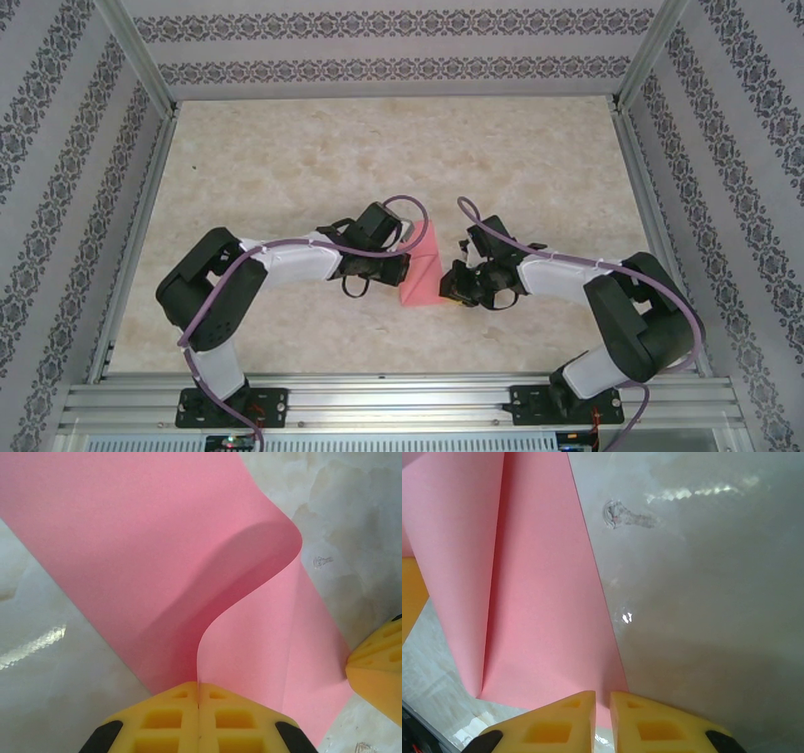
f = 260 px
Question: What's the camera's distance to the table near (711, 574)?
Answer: roughly 55 millimeters

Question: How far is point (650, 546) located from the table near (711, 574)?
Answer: roughly 15 millimeters

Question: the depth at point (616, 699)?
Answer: roughly 81 millimeters

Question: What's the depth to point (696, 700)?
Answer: roughly 70 millimeters

